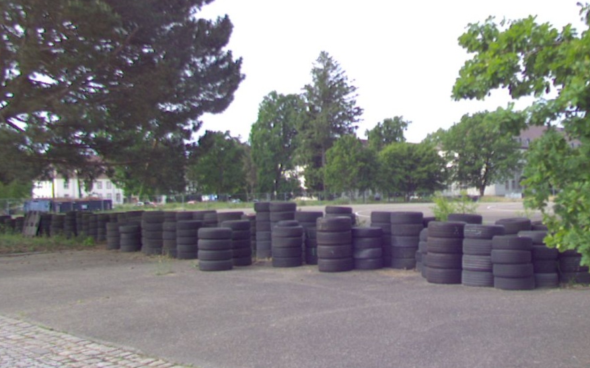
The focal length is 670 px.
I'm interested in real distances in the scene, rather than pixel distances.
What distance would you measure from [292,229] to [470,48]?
26.3 ft

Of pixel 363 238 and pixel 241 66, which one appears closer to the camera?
pixel 363 238

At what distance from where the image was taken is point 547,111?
4.29 m

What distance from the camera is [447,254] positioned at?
35.5 ft

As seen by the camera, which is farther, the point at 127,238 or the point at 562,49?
the point at 127,238

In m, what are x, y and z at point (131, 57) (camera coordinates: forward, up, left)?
(24.56, 4.33, 5.63)

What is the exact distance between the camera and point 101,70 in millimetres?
21163

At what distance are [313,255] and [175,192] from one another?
10428mm

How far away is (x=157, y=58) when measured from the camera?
20371 mm

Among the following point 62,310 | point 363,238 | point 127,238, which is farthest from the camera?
point 127,238

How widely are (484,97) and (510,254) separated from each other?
4778 mm

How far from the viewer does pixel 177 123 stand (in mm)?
21240

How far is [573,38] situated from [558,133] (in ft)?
4.31

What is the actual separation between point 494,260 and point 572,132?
5833 mm

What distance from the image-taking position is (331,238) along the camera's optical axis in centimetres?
1260

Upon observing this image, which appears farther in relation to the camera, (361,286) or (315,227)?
(315,227)

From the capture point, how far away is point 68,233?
27.6m

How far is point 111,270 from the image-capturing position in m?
16.3

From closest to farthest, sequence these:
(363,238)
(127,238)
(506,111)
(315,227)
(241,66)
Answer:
(506,111)
(363,238)
(315,227)
(127,238)
(241,66)

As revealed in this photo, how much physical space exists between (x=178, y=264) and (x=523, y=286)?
31.0 feet

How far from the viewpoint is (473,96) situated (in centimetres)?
555

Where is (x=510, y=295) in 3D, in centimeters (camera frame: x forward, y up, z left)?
(970, -163, -323)

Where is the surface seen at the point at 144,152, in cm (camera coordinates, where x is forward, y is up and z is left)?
(2873, 125, 610)
